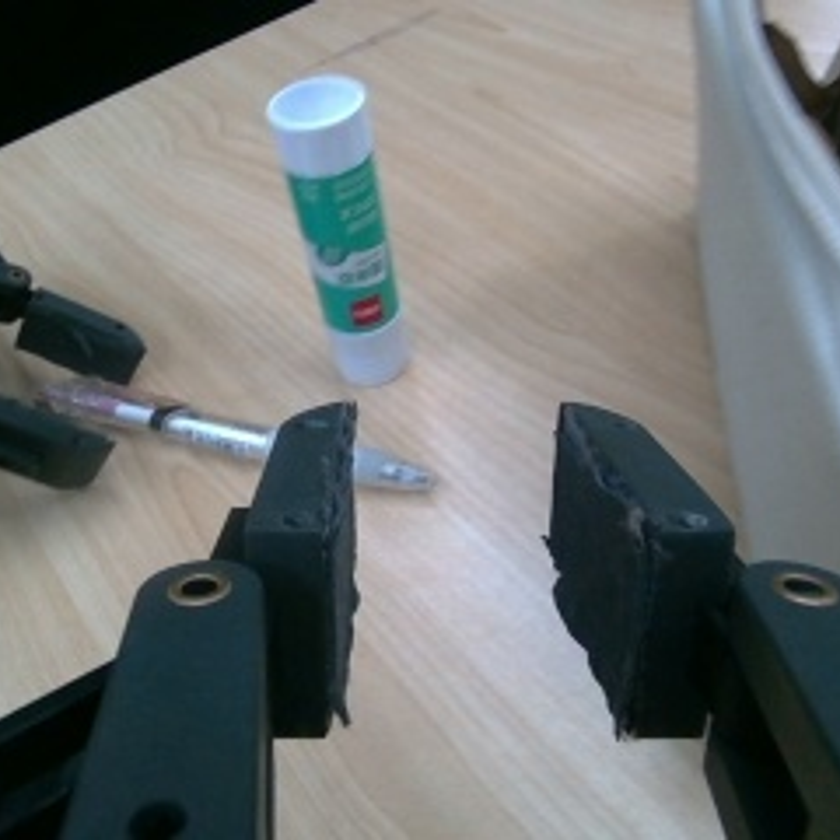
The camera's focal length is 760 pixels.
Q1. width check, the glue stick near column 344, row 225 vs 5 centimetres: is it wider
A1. No.

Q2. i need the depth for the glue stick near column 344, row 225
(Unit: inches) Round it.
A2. 8 inches.

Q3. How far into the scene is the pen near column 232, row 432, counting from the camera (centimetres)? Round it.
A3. 24 centimetres.

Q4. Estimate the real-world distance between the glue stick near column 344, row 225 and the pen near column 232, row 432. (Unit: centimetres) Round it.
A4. 8 centimetres.

